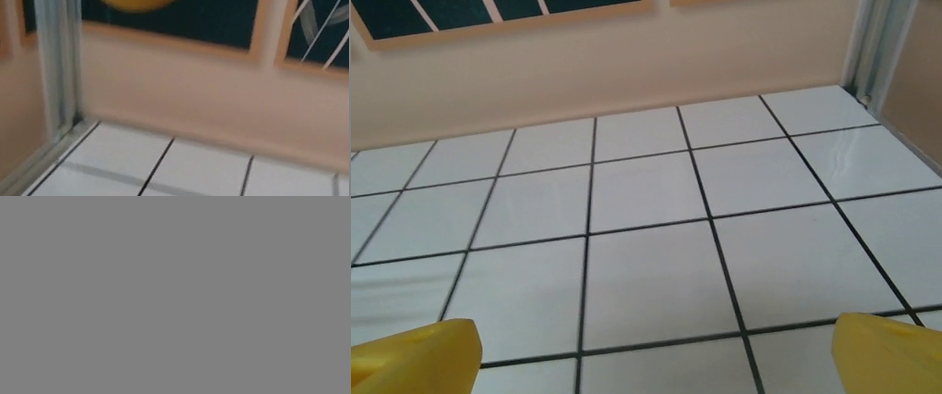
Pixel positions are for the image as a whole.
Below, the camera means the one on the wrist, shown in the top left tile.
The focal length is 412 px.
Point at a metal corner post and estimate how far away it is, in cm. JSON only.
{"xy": [61, 7], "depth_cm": 49.3}
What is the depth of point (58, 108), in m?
0.550
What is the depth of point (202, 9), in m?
0.475
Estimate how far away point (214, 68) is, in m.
0.505
